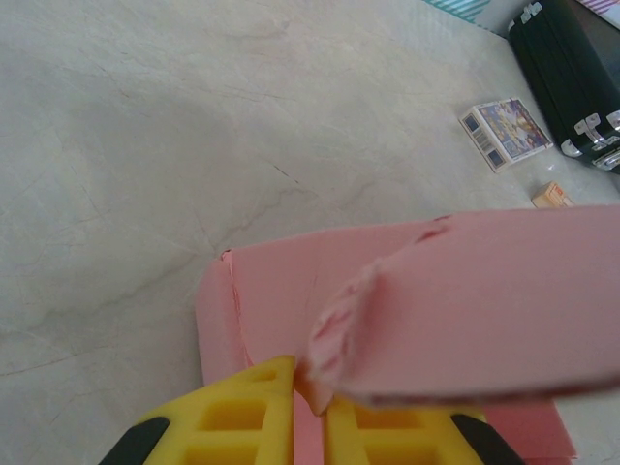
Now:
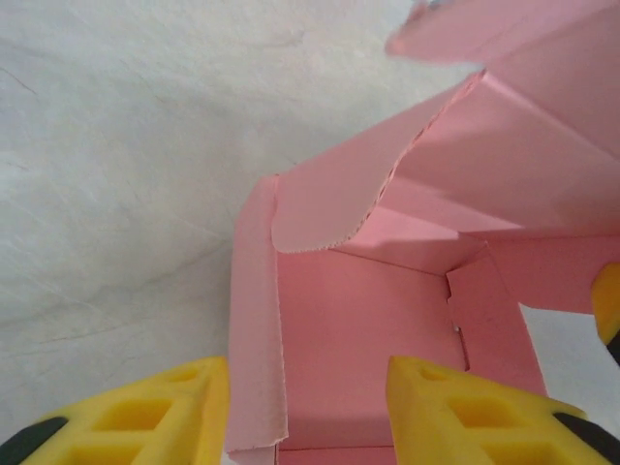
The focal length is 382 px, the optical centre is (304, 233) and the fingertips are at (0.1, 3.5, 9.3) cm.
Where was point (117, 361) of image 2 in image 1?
[63, 400]
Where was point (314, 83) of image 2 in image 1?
[298, 79]
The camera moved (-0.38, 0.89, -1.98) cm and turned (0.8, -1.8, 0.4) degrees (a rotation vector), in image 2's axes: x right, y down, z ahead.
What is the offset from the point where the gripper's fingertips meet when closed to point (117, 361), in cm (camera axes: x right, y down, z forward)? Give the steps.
Match in image 1: (63, 400)
Lens distortion: small
Without the rotation = (63, 400) rotated by (-0.8, 1.8, -0.4) degrees = (79, 405)
Parallax in y = 405 - 361 = 44 px
Pixels from centre = 405 - 233 = 172 px
Depth = (focal length * move down - pixels from centre * move ahead) / parallax = (382 * 0.89 - 172 * (-1.98)) / 44 = (339.98 - (-340.56)) / 44 = 680.54 / 44 = 15.5 cm
Right of the camera: about -7.7 cm
Down from the camera: about 5.3 cm
From the fingertips = (right, down, depth) - fingertips = (-7.7, 5.3, 15.5) - (0.1, 3.5, 9.3) = (-7.8, 1.8, 6.2) cm
Between the fingers? no
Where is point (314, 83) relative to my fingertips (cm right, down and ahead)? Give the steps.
Match in image 1: (298, 79)
Lens distortion: small
Without the rotation = (298, 79) rotated by (-0.8, 1.8, -0.4) degrees = (309, 85)
Parallax in x = 309 - 314 = -5 px, too small to triangulate
Depth by eye: about 28.7 cm
Right of the camera = (x - centre x) * depth / focal length = (314 - 304) * 28.7 / 382 = 0.8 cm
Down from the camera = (y - centre y) * depth / focal length = (83 - 233) * 28.7 / 382 = -11.3 cm
From the fingertips = (right, down, depth) - fingertips = (0.8, -11.3, 28.7) - (0.1, 3.5, 9.3) = (0.7, -14.8, 19.4) cm
Between the fingers? no
